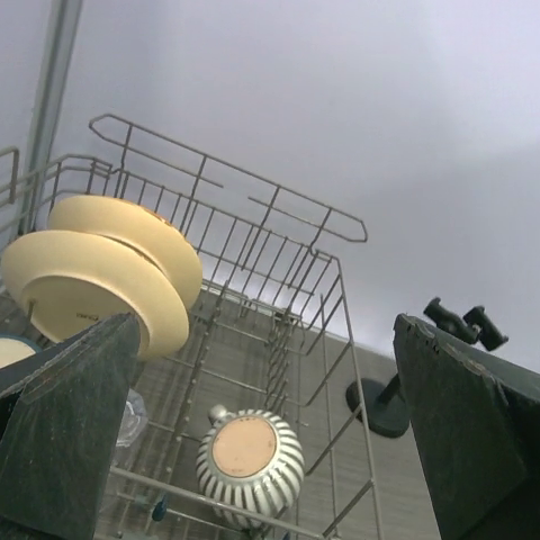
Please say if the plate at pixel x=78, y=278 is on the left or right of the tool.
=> From what I can see, left.
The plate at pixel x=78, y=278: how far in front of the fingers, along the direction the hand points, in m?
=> 0.172 m or so.
